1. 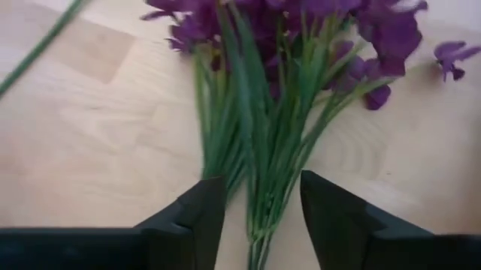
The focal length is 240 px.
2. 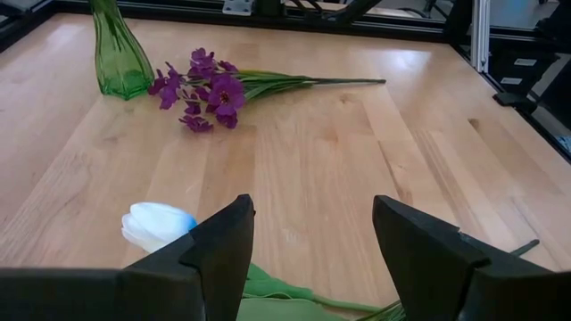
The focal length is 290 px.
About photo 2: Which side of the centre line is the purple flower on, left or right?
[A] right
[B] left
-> B
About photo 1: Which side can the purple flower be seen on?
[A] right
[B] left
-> A
